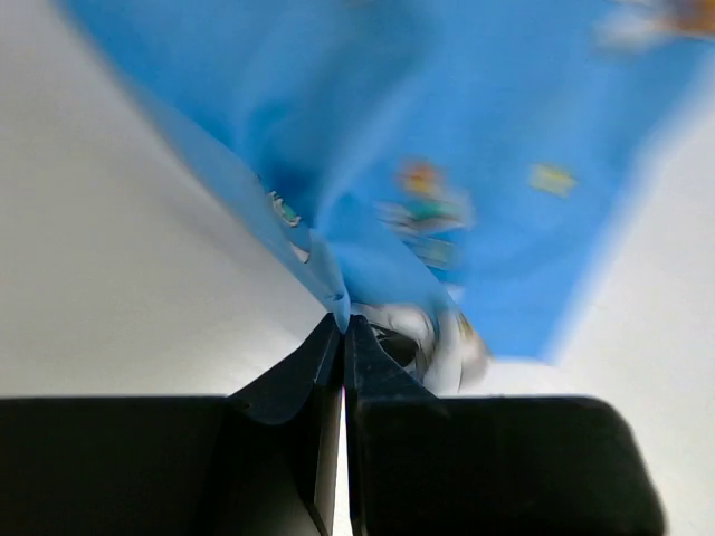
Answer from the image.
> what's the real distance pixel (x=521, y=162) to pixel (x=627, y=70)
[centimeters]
Estimated: 5.2 cm.
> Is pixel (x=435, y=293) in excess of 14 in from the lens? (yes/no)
no
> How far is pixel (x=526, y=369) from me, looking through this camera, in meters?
About 0.198 m from the camera.
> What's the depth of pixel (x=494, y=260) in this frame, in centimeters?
17.8 cm, roughly.
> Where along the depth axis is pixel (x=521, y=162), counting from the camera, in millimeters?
Estimated at 165 mm.
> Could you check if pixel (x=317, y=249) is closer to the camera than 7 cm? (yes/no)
no
